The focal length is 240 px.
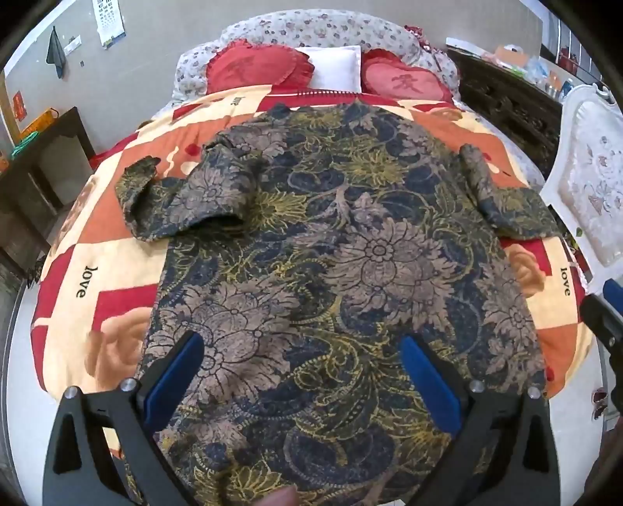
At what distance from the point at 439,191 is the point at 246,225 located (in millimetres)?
245

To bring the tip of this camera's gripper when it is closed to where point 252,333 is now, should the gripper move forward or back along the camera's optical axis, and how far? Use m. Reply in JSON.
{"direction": "forward", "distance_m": 0.050}

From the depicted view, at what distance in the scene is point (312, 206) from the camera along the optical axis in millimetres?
252

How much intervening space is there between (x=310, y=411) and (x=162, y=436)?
12.1 cm

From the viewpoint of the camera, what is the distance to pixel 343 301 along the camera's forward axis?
0.631 ft

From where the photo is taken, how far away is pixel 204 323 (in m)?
0.19

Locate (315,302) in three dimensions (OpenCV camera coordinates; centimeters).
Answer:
(1.1, 3.1, 19.4)

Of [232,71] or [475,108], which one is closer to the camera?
[232,71]

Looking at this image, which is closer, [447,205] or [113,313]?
[113,313]

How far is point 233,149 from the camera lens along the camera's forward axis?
0.995ft

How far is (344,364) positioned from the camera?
6.59 inches

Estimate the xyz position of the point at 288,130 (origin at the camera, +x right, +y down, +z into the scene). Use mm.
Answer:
(-20, -200, 313)

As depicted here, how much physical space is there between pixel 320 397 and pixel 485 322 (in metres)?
0.17

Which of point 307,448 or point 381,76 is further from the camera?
point 381,76

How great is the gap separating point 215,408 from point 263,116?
38.0cm

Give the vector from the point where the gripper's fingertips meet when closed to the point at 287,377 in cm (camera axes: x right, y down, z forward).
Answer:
(-1.1, 4.9, 3.3)

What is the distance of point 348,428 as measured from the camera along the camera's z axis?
13.9 cm

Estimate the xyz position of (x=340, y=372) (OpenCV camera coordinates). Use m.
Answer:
(0.029, 0.080, 0.165)

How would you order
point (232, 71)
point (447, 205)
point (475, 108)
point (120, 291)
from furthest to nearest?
1. point (475, 108)
2. point (232, 71)
3. point (447, 205)
4. point (120, 291)

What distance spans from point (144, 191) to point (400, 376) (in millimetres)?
381

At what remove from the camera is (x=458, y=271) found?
207 mm

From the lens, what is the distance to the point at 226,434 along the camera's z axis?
13.3cm

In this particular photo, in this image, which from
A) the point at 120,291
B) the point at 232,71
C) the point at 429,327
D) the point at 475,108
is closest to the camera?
the point at 429,327

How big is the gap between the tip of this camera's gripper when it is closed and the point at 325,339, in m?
0.06

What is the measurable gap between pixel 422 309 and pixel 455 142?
34.7 centimetres

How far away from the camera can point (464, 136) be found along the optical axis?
0.37 m

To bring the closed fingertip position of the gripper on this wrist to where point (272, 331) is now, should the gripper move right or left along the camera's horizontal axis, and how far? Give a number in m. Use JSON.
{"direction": "left", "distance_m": 0.023}
